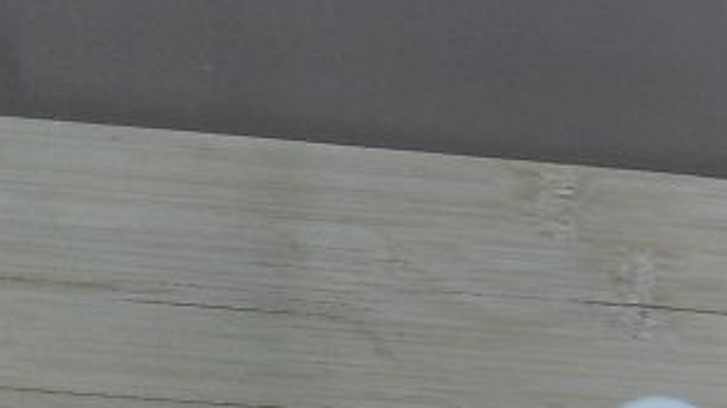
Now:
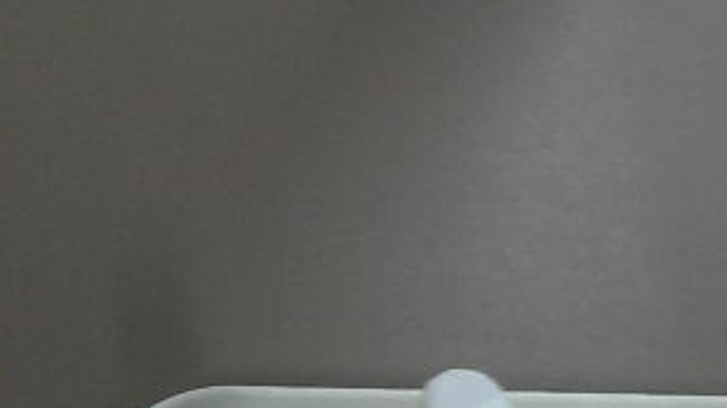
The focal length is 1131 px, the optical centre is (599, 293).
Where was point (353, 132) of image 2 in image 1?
out of view
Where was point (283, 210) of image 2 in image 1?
out of view
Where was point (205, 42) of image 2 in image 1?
out of view
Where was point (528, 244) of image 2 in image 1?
out of view
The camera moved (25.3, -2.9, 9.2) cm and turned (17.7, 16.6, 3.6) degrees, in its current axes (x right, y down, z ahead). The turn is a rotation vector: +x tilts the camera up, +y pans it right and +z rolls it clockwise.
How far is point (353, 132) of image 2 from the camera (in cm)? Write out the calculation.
In image 1: out of view, so can't triangulate
Depth by eye: about 35.7 cm
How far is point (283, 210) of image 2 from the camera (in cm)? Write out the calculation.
In image 1: out of view, so can't triangulate
Depth by eye: about 33.8 cm
